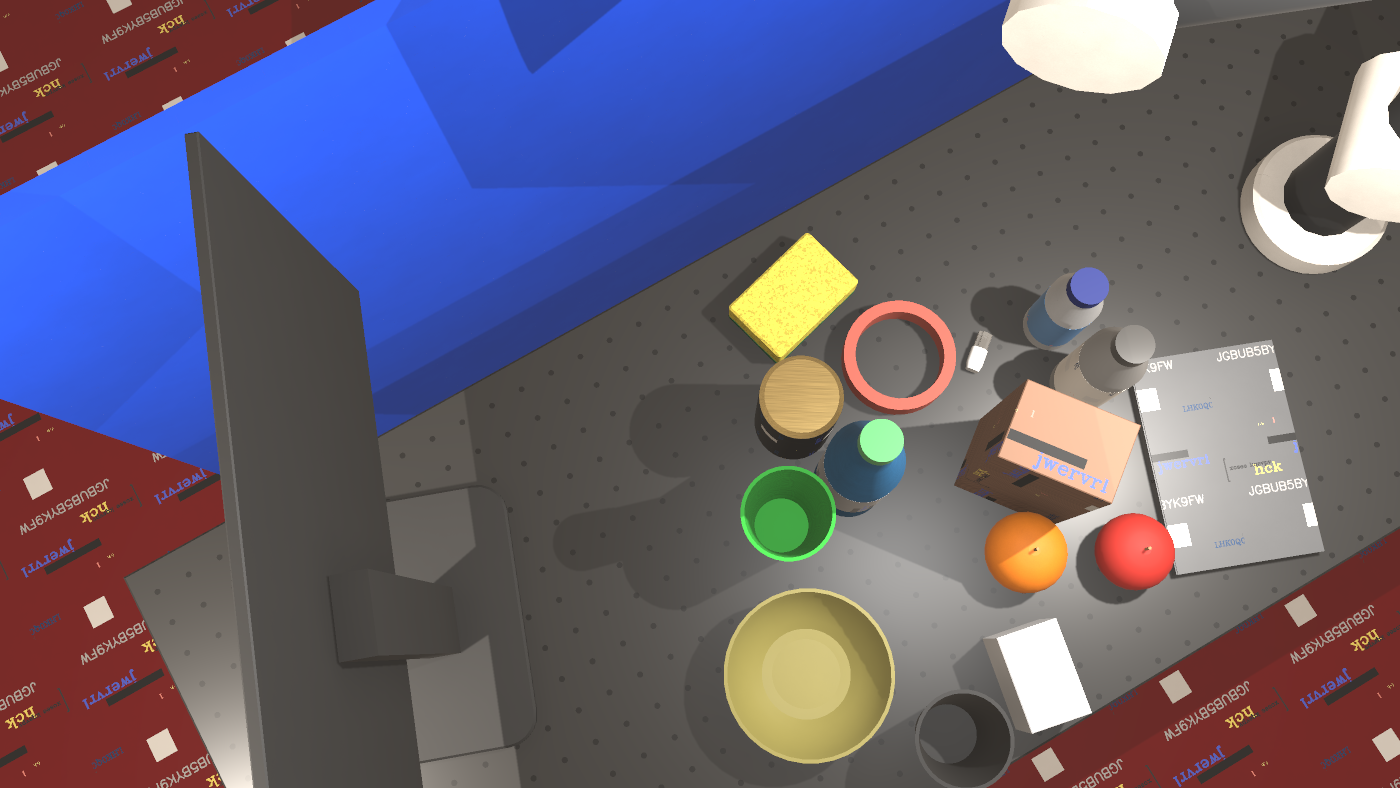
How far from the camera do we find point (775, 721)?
1.061m

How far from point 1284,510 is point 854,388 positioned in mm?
375

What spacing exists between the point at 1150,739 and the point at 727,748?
99.0 centimetres

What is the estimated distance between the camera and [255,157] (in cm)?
95.3

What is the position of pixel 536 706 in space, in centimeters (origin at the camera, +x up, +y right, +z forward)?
(-26.0, -13.6, 107.4)

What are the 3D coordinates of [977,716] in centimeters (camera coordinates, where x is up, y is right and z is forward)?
(-26.3, 22.6, 105.2)

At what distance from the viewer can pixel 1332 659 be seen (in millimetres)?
1840

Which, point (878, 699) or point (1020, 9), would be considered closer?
point (1020, 9)

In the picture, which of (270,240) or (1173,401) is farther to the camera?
(1173,401)

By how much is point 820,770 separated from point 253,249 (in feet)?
2.004

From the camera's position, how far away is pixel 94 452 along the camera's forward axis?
6.284ft

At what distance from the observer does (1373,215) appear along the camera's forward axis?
1015 mm

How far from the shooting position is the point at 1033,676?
1.021 metres

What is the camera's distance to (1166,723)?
5.990ft

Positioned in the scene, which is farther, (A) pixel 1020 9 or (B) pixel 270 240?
(B) pixel 270 240

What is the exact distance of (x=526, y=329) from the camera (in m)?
1.694

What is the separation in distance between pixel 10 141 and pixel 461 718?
144.8cm

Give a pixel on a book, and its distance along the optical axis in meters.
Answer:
(1224,458), 1.098 meters

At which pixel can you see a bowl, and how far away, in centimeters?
[809,675], 107.5 centimeters
